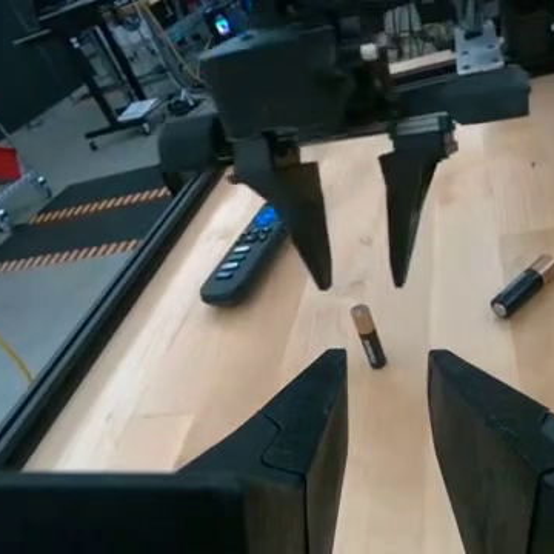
[request] How far do the fingertips need to slide left or right to match up with the black remote at x=240, y=262 in cm?
[reply] 10 centimeters to the left
[request] how much further forward from the gripper tips to the black remote at x=240, y=262
(Unit: cm)
[reply] approximately 27 centimeters
